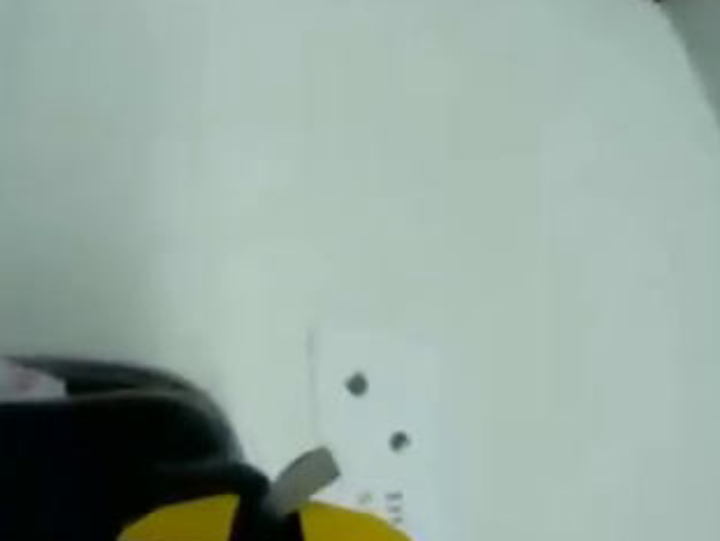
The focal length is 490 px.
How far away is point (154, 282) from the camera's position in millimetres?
192

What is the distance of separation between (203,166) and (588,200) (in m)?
0.270

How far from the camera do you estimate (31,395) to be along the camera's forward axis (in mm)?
143

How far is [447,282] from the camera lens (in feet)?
0.841

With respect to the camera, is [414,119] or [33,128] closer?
[33,128]

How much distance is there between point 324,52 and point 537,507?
28.9 cm

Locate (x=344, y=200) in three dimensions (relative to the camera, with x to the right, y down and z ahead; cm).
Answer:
(-0.7, -3.4, 24.2)

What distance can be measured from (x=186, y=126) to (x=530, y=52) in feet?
0.943

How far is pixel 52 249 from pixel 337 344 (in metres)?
0.133

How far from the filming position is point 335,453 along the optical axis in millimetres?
207

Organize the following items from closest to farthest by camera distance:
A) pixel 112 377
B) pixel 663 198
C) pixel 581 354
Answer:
pixel 112 377
pixel 581 354
pixel 663 198

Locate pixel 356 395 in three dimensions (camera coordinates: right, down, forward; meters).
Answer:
(0.000, 0.057, 0.219)

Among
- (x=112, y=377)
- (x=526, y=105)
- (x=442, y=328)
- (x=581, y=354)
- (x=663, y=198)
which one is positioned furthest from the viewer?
(x=663, y=198)

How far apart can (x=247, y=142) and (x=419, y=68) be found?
0.132m

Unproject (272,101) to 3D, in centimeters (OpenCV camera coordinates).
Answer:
(-4.2, -8.8, 24.0)

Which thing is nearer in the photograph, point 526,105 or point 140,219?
point 140,219

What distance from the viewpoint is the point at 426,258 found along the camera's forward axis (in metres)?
0.254

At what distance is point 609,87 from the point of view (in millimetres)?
408

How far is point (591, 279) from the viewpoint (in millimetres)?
313

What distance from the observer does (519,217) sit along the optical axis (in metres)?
0.294

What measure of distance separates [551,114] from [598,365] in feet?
0.598

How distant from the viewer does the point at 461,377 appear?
246 mm

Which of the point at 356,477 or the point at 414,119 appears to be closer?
the point at 356,477
